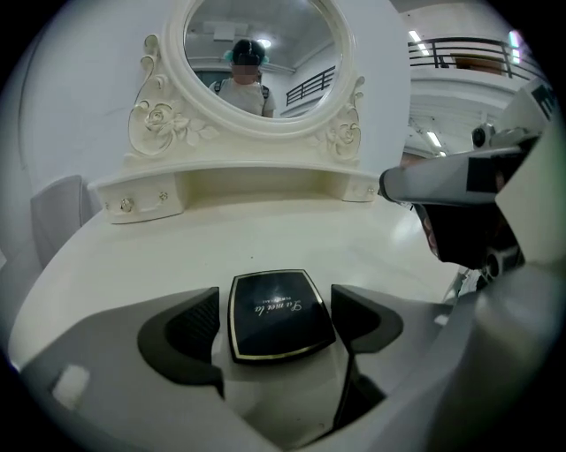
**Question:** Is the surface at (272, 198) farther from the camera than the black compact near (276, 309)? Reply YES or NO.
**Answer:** YES

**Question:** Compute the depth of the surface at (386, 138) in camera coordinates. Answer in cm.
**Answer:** 45.5 centimetres

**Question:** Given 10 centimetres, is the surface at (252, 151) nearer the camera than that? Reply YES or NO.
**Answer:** NO

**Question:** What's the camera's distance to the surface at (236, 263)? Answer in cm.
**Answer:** 14.0 centimetres

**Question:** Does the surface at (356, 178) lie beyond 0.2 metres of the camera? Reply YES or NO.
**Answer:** YES

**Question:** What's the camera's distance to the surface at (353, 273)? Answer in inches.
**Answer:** 5.6 inches

